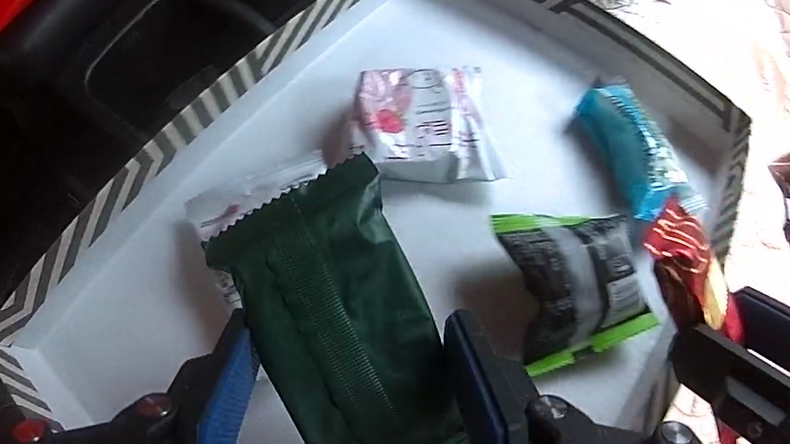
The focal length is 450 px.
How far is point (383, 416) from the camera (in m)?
0.103
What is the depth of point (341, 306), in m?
0.110
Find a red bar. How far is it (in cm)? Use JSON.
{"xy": [686, 264], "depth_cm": 9.7}
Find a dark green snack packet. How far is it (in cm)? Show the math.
Location: (336, 322)
Edge pixels: (271, 381), (427, 301)
Apparent size = √((427 - 271)² + (381 - 301)²) = 175 px
Real size ≈ 4.5 cm
Distance = focal length · real size / apparent size = 450 · 4.5 / 175 = 11.6 cm
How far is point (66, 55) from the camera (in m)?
0.192
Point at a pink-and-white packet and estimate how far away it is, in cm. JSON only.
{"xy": [424, 125], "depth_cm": 18.7}
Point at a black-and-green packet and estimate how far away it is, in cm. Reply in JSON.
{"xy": [577, 278], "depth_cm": 14.4}
